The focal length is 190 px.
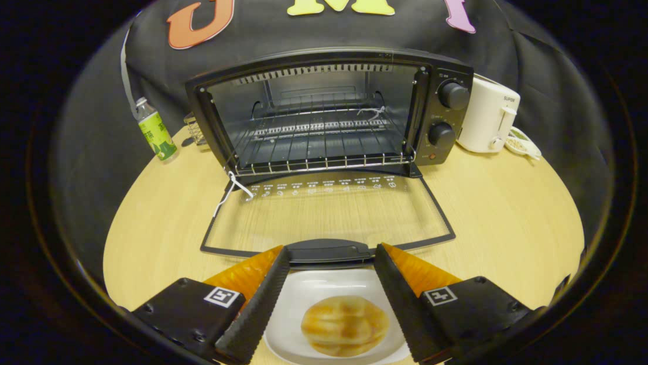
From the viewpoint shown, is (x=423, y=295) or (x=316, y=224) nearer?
(x=423, y=295)

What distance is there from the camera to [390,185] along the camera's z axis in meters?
0.26

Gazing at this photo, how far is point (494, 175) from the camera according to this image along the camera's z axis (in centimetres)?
24.3

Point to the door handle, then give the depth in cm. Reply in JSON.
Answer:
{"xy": [331, 252], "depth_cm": 14.8}

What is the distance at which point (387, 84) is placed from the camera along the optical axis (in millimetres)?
252

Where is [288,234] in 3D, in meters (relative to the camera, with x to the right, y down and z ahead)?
(-0.042, 0.069, 0.212)

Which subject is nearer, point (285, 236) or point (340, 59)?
point (340, 59)

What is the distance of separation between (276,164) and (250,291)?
16.3 centimetres

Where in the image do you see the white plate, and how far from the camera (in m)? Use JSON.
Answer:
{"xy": [299, 296], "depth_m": 0.150}

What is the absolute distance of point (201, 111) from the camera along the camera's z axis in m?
0.17

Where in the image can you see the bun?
(345, 325)

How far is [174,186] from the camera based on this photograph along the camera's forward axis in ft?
1.01

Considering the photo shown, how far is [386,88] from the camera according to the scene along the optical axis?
0.872 feet

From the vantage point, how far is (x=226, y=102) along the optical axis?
0.665 ft

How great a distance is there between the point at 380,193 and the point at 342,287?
0.15m

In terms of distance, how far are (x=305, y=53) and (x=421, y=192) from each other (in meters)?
0.24

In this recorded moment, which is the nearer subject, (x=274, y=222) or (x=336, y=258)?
(x=336, y=258)

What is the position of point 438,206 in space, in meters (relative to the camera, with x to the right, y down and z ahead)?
(0.112, 0.027, 0.163)

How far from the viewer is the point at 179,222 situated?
23.7cm

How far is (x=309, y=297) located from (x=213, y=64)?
69.8 cm

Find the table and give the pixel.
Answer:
(510,219)
